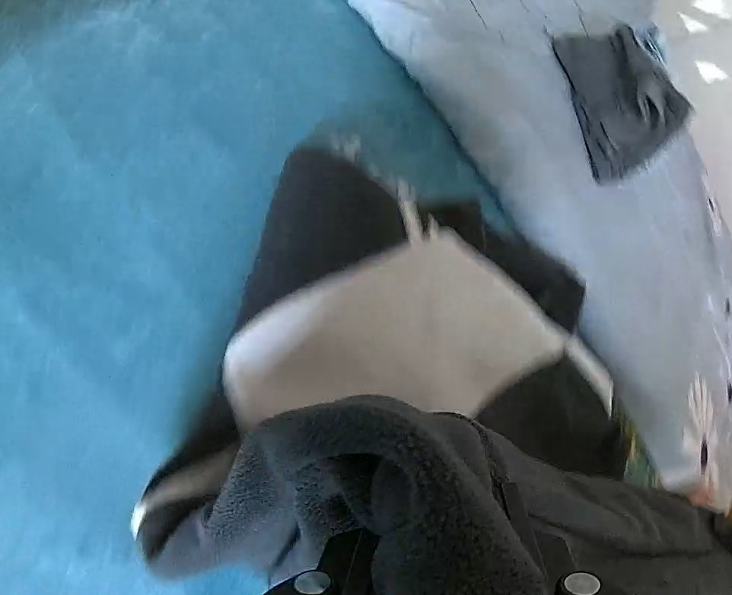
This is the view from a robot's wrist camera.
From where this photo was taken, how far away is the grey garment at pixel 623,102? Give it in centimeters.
Around 46.3 cm.
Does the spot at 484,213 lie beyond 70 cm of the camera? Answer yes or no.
No.
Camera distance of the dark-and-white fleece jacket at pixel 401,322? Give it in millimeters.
Around 254 mm.
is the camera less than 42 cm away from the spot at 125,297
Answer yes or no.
Yes.
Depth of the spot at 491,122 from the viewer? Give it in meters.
Around 0.413 m.
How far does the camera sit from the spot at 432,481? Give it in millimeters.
Around 81 mm.
